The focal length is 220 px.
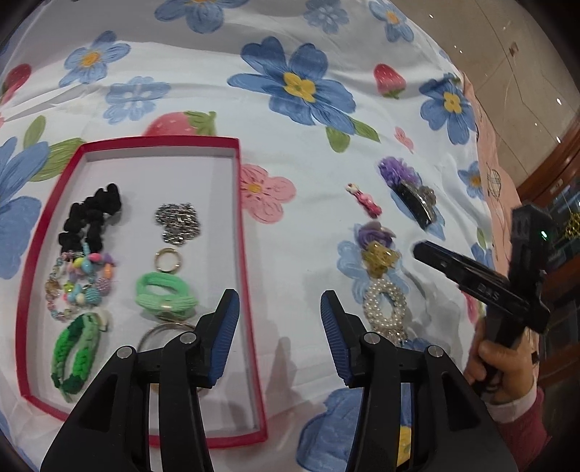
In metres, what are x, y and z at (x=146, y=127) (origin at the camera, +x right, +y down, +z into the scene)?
(-0.182, -0.152, 0.240)

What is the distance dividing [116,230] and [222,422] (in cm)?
19.0

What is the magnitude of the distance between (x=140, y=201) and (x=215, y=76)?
10.66 inches

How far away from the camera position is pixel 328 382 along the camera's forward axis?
0.514ft

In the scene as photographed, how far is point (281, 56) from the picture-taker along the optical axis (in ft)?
1.170

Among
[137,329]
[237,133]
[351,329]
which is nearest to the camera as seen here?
[351,329]

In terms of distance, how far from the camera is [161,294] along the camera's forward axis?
159mm

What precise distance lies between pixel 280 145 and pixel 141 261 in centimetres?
22.3

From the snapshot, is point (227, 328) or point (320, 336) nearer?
point (227, 328)

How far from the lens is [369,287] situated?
8.87 inches

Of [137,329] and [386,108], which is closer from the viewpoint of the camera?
[137,329]

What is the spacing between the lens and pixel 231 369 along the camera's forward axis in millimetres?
144

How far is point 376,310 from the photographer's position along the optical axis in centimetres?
20.8

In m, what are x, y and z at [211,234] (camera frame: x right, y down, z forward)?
(-0.063, -0.004, 0.200)

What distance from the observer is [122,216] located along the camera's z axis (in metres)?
0.180

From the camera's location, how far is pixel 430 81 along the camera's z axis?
1.415 feet

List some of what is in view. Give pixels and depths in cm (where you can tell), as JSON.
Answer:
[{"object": "pink sheet", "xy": [489, 163]}, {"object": "silver chain", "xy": [179, 220]}, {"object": "red-rimmed tray", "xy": [241, 203]}, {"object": "black scrunchie", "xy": [92, 214], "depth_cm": 15.1}]

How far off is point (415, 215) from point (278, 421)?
356mm
